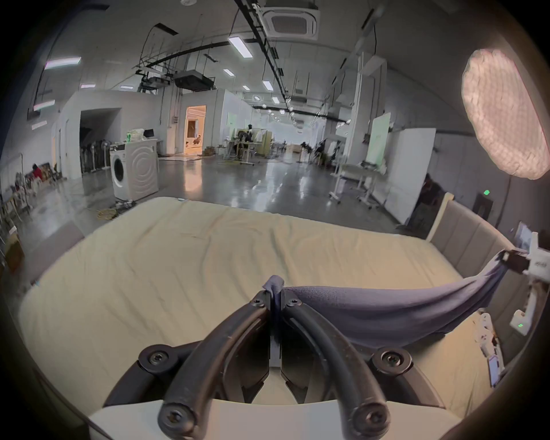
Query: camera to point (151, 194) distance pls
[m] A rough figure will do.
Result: 2.03m
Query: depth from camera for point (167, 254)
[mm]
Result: 472mm
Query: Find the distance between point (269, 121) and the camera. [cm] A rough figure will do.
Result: 652cm
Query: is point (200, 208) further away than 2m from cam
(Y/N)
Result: N
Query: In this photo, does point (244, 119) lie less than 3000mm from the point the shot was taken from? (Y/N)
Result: N
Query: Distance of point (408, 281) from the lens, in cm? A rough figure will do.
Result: 50cm
